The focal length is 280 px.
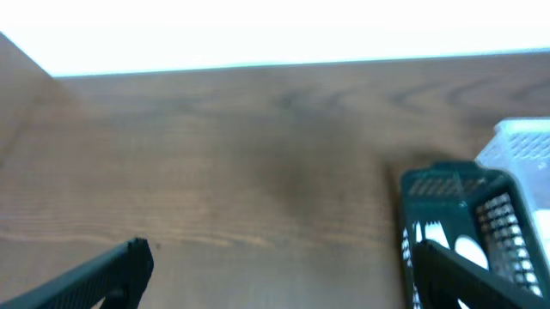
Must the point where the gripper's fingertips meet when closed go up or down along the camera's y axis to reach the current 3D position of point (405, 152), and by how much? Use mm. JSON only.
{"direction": "up", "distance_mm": 38}

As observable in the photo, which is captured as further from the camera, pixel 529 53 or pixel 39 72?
pixel 39 72

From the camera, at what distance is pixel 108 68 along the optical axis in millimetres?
602

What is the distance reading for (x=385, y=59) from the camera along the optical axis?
545 millimetres

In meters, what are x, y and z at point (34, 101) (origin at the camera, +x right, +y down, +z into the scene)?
(-0.509, -0.112, 0.581)

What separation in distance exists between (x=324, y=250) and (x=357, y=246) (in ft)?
0.153

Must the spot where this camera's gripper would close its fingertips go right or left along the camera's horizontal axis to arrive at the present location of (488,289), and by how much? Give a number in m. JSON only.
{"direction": "right", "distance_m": 0.048}

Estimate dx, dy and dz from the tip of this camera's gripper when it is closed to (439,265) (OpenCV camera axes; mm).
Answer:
(47, -2, -16)

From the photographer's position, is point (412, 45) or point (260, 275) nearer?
point (260, 275)

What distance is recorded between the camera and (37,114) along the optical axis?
0.570 meters

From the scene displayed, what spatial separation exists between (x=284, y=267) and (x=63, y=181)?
1.355 feet

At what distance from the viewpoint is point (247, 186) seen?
0.446 meters

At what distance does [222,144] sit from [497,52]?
53.8 cm

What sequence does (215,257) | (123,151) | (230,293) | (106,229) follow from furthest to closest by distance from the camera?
(123,151)
(106,229)
(215,257)
(230,293)

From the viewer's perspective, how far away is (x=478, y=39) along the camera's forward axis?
1.604 ft

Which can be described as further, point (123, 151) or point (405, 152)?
point (123, 151)

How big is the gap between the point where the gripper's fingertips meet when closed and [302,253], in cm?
31.3

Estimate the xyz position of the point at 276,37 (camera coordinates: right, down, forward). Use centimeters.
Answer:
(-0.1, -21.4, 50.7)

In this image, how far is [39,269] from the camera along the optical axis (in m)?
0.414

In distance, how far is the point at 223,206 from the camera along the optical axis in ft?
1.423

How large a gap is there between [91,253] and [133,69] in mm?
385

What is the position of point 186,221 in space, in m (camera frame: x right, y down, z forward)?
(-0.139, 0.103, 0.427)

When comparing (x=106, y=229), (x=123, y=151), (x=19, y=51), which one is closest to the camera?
(x=106, y=229)

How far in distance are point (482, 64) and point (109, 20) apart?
0.690m

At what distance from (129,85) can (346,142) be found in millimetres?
461

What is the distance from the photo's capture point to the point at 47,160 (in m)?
0.510

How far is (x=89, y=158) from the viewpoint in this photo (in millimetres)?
503
